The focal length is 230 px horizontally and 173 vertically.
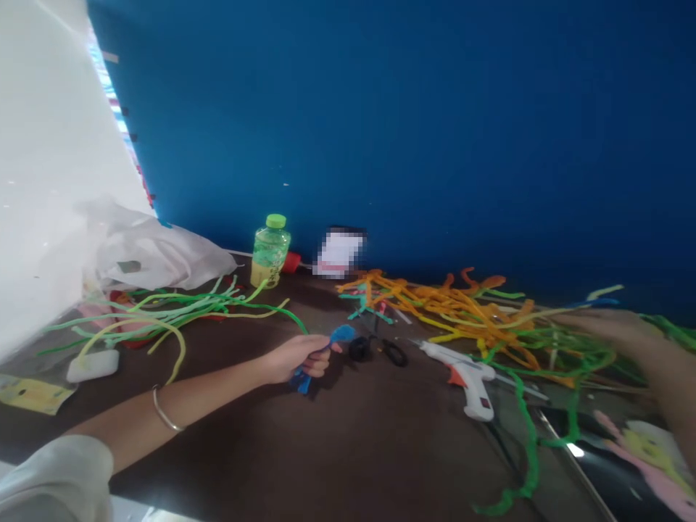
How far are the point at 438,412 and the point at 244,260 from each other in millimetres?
455

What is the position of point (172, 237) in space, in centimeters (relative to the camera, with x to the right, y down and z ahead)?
(-30.0, -5.5, 33.5)

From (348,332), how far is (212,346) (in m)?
0.211

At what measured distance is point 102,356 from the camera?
0.746 feet

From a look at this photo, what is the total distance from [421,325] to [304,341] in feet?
0.884

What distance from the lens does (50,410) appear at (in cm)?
18.1

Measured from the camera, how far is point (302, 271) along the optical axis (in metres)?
0.542

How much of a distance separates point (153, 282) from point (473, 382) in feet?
1.798

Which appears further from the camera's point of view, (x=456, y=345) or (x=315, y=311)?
(x=456, y=345)

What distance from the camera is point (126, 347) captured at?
266mm

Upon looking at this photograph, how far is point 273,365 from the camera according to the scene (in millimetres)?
298

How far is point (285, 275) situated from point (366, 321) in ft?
0.691

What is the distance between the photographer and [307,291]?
503 millimetres

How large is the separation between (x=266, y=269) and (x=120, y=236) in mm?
249

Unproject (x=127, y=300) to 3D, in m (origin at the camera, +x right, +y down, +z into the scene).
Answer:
(-0.386, 0.096, 0.317)

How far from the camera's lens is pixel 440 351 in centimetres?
45.2

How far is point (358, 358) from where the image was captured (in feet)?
1.334

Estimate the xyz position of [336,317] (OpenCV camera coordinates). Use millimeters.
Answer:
(-24, 145, 465)

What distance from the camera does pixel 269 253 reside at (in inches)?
14.51
